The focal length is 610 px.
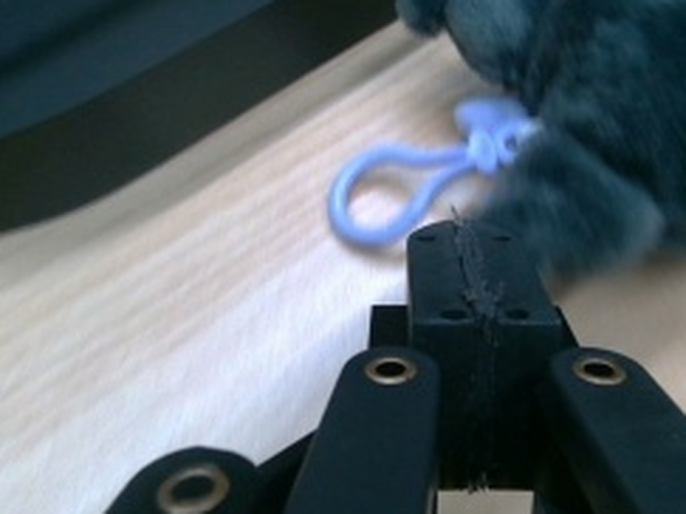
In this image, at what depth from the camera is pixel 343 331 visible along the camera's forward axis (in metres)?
0.14

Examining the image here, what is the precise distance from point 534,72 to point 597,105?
0.02 m

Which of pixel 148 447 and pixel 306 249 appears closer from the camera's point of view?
pixel 148 447

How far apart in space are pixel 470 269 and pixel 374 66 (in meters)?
0.11

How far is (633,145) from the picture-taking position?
11.9 centimetres

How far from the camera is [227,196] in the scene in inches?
6.47

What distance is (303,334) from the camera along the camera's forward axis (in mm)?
142

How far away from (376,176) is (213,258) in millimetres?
47

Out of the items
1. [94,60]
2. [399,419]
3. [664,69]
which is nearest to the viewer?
[399,419]

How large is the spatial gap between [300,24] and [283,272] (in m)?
0.07

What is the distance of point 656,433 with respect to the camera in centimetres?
6.0

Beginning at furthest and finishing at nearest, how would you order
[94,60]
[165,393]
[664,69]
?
[94,60], [165,393], [664,69]

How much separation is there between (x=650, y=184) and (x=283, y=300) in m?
0.09

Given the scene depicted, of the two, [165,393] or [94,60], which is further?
[94,60]

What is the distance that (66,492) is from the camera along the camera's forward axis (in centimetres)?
12.9

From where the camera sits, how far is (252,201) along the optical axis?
6.39 inches

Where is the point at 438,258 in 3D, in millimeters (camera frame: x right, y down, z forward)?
(15, 0, 95)

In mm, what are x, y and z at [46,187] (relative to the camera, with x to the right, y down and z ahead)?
(-73, -17, 159)

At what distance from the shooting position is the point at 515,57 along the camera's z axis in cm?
14.7

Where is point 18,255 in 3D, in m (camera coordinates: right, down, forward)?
(-0.081, -0.001, 0.161)

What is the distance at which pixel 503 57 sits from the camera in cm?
14.8

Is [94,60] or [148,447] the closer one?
[148,447]

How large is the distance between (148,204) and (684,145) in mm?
129
